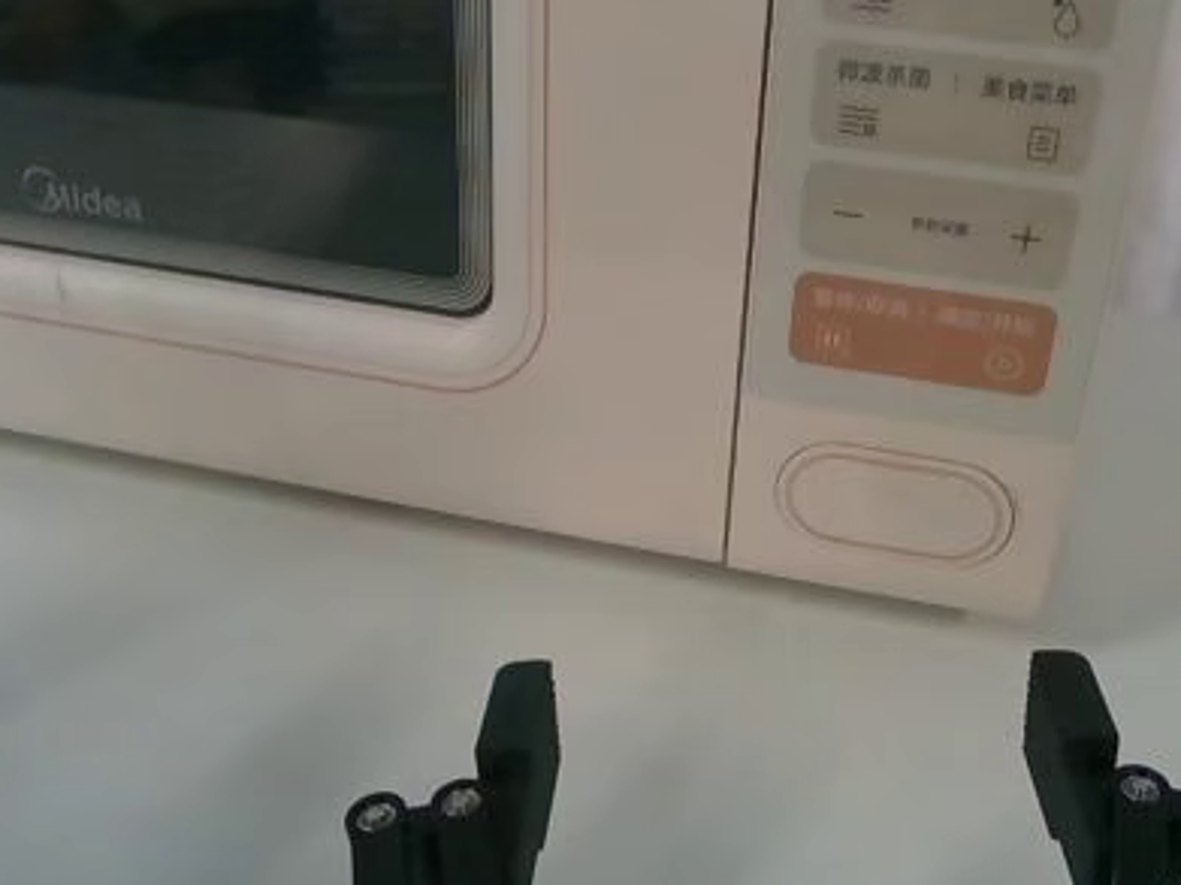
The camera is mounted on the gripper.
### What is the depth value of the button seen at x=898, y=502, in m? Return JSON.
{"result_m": 0.291}

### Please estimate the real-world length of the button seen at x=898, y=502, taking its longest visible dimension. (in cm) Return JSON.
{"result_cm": 5.8}

